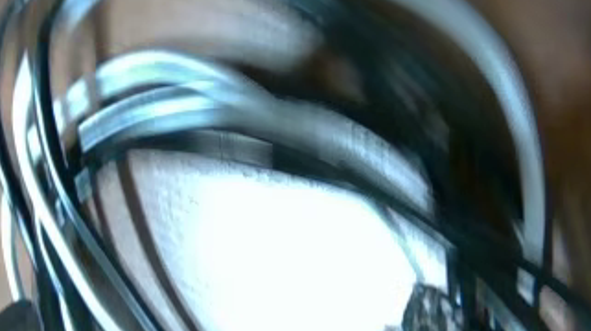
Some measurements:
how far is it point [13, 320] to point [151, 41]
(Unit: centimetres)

6.2 cm.

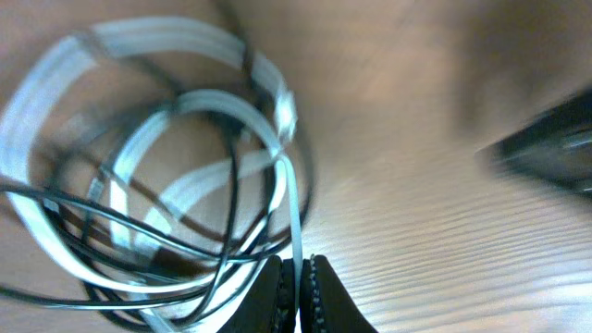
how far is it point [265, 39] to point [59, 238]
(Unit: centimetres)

15.8 cm.

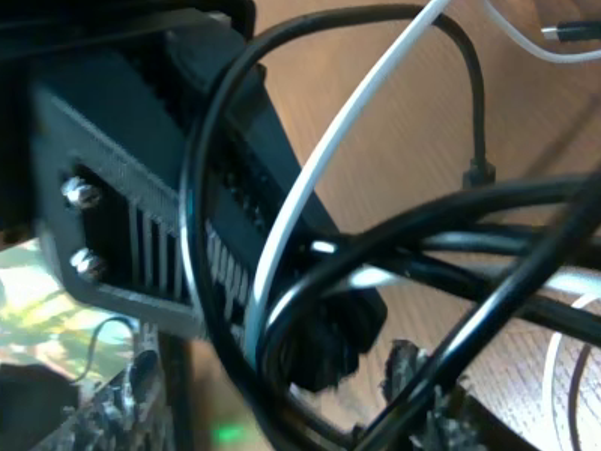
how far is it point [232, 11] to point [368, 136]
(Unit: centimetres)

20.9 cm.

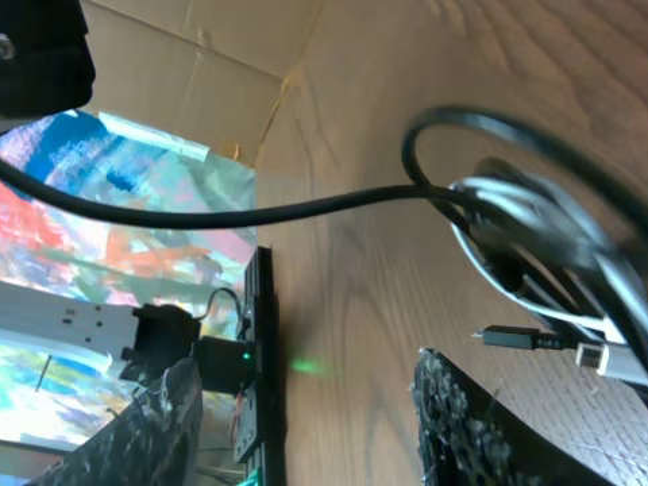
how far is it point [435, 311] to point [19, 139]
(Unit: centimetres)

97.8 cm.

